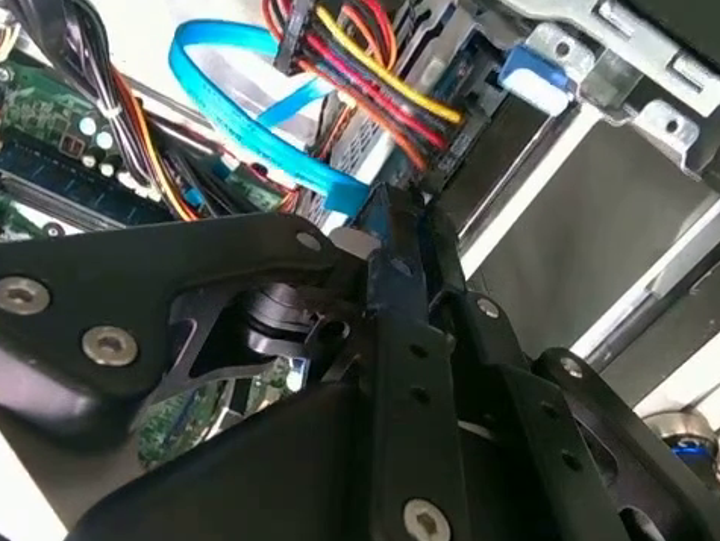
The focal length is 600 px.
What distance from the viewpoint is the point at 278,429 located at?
76mm

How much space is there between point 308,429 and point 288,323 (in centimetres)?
3.3

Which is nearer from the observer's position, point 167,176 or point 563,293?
point 563,293

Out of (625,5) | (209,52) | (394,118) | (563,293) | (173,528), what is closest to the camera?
(173,528)

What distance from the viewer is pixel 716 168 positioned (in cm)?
14.3

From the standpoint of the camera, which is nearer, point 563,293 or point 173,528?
point 173,528

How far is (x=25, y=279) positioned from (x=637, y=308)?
151 millimetres

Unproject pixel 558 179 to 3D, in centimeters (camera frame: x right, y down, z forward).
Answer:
(9.0, -4.1, 27.1)

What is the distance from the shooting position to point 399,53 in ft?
0.67

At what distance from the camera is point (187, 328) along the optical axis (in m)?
0.09

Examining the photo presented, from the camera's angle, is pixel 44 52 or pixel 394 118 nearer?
pixel 394 118

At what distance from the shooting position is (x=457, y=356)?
11.8cm

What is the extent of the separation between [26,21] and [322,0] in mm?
108

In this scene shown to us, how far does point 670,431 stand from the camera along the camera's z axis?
41.9cm

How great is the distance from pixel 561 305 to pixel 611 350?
6.0cm

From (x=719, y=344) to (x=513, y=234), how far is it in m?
0.21

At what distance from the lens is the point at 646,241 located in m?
0.18

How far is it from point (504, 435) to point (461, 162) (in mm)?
86

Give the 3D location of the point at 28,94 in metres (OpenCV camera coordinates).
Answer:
(-0.158, -0.084, 0.285)

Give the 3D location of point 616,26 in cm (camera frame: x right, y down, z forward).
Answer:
(5.5, -5.2, 12.6)

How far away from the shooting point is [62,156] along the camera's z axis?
11.69 inches

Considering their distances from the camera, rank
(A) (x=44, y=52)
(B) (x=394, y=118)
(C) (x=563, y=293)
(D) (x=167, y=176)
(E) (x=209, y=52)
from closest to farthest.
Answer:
(B) (x=394, y=118) < (A) (x=44, y=52) < (C) (x=563, y=293) < (D) (x=167, y=176) < (E) (x=209, y=52)

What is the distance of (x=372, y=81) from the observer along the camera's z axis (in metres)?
0.15
